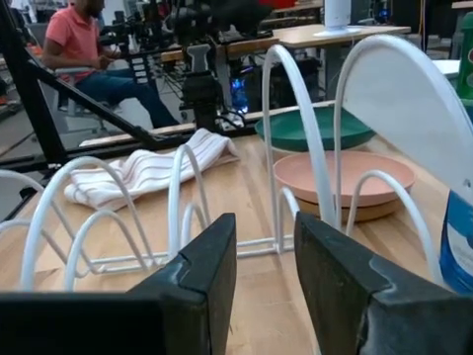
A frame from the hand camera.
- Left of the end effector or right of it, where's the white plate at (406, 117)?
- Right.
- Is the white plate at (406, 117) still farther away than 6.1 inches along the line the tool tip is pointing? (yes/no)
- No.
- Find the gripper-frame vertical offset from the pointing axis to the white plate at (406, 117).
- Up: 1.0 inches.
